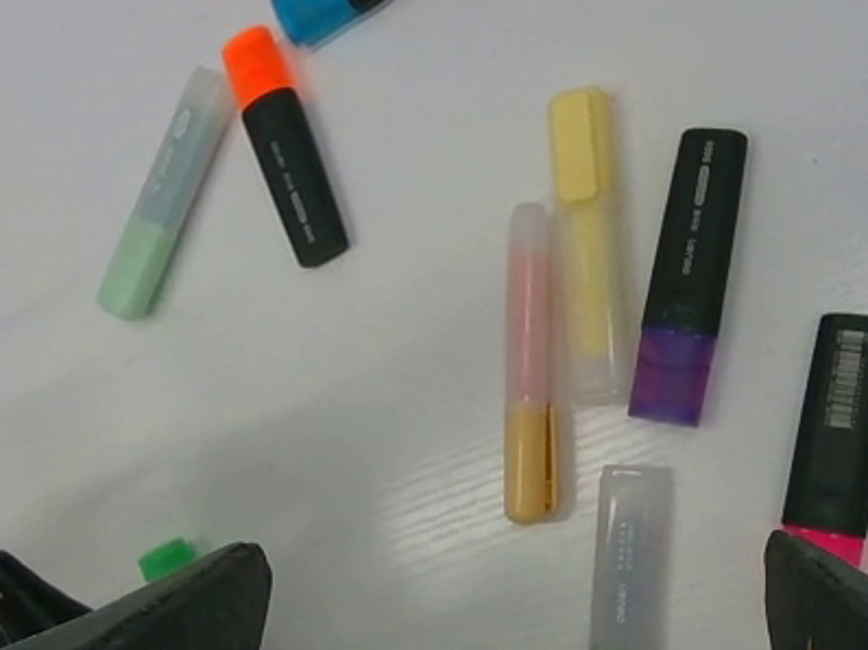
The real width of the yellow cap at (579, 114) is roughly 0.022 meters.
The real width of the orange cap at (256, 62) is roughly 0.025 meters.
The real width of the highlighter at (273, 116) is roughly 0.025 meters.
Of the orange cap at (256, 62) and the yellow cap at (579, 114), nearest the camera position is the yellow cap.
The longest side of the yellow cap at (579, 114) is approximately 0.041 meters.
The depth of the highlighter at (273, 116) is 0.359 meters.
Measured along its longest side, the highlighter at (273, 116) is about 0.106 meters.
